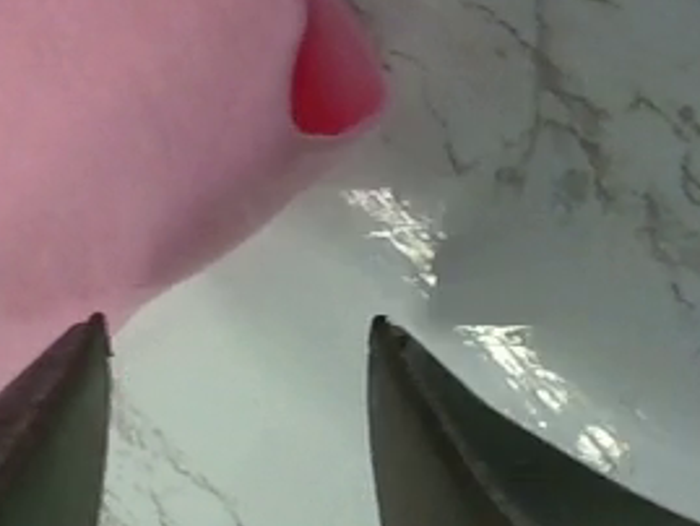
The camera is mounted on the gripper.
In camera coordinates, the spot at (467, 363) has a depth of 6.2 inches.
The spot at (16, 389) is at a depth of 4.4 inches.
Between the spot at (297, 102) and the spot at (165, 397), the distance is 3.2 inches.
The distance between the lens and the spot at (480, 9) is 4.9 inches.
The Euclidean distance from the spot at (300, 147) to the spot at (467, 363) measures 1.6 inches.
